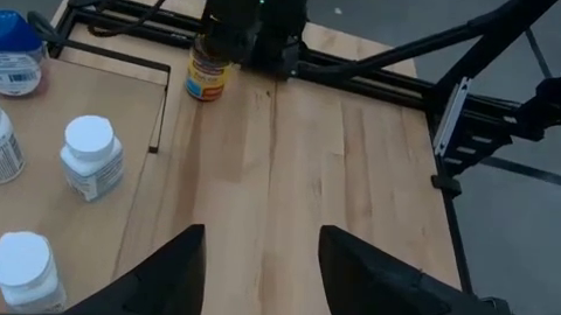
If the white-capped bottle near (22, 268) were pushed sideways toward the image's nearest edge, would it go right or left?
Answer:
left
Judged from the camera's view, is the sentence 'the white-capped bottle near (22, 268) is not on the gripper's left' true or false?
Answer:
false
